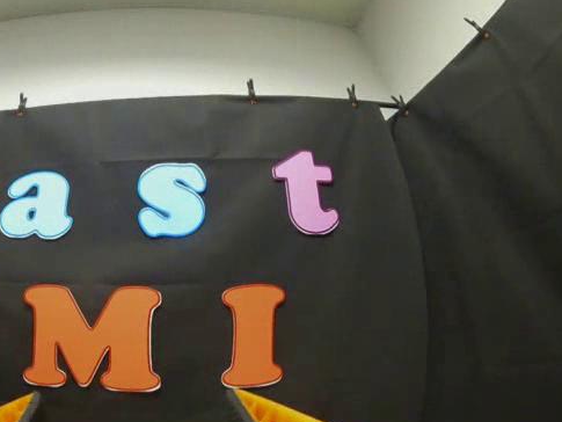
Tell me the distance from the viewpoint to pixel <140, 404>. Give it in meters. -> 0.718
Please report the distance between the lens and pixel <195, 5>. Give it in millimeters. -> 2517
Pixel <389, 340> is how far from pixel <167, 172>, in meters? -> 0.775
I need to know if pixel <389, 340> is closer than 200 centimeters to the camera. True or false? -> True.
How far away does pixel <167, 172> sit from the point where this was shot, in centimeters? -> 90.5
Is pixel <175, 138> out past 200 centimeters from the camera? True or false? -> False.
